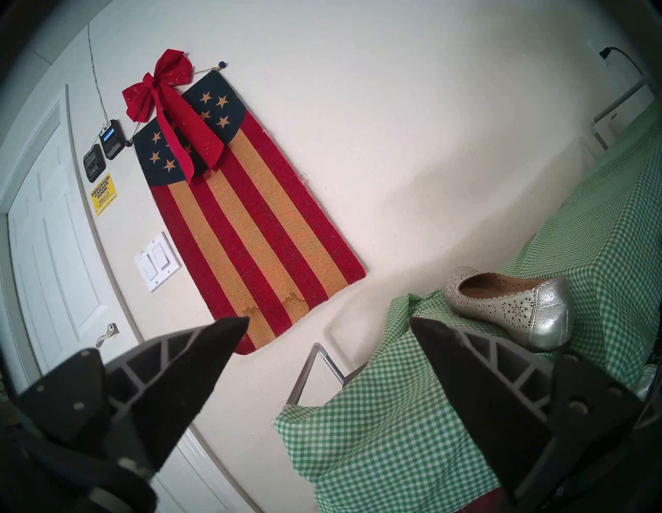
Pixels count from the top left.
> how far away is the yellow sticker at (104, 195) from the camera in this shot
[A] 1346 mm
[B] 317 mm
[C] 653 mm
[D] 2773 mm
[C]
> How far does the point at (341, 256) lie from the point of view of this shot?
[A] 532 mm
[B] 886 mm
[A]
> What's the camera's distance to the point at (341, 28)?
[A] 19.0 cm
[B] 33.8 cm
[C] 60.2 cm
[C]
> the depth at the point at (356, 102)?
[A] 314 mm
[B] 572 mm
[B]
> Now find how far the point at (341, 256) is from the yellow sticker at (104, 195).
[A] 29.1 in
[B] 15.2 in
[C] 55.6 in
[A]
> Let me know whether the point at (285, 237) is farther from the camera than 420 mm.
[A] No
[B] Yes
[B]
